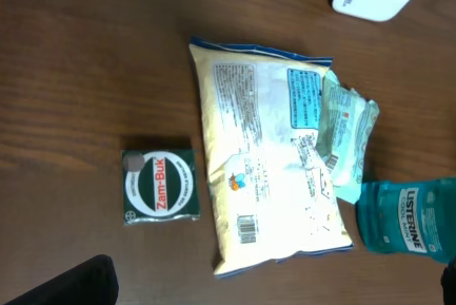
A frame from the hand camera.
Q: How far are the pincers' tips from the teal mouthwash bottle? Roughly is fine. Use a full sentence.
A: From the end effector fingertips to the teal mouthwash bottle it is 230 mm.
Q: Exercise: find the lateral displacement from the fingertips to the square green Zam-Buk tin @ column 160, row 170. Roughly is fine. Use a full sentence.
A: To line the gripper up with the square green Zam-Buk tin, it needs to move 99 mm left.
Q: fingertips—the cream plastic snack bag @ column 272, row 194 distance? Roughly is fine. Use a full sentence.
A: The gap from the gripper tips to the cream plastic snack bag @ column 272, row 194 is around 212 mm.
